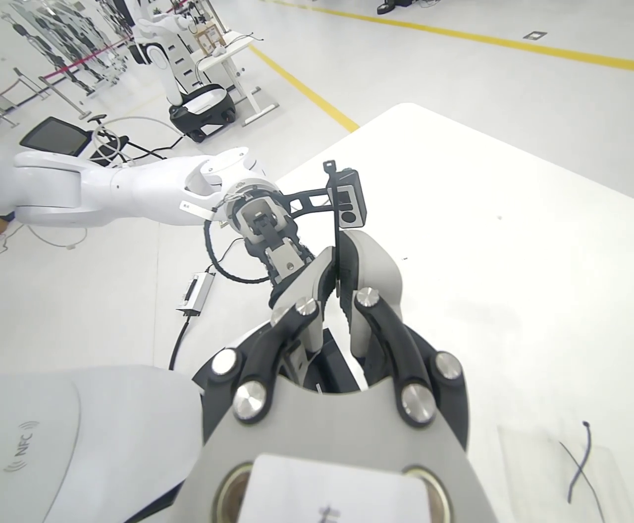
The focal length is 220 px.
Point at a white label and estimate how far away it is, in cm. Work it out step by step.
Position in the image: (287, 489)
Edges: (247, 488), (425, 488)
Size in the image = 425 - 247 = 178 px
True size ≈ 3.7 cm
Distance from the camera = focal length × true size / size in the image = 220 × 3.7 / 178 = 4.6 cm
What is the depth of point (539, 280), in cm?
37.9
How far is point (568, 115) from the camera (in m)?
1.35
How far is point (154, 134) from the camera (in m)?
3.00
